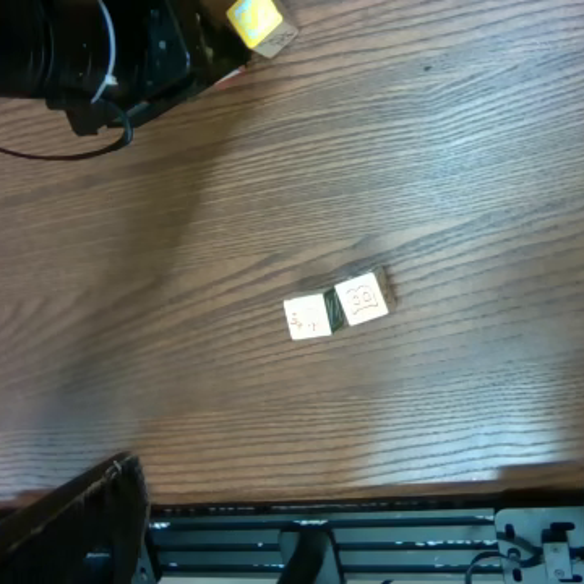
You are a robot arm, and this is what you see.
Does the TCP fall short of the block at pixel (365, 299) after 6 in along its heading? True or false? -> True.
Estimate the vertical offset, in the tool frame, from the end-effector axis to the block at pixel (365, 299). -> Down by 3.3 in.
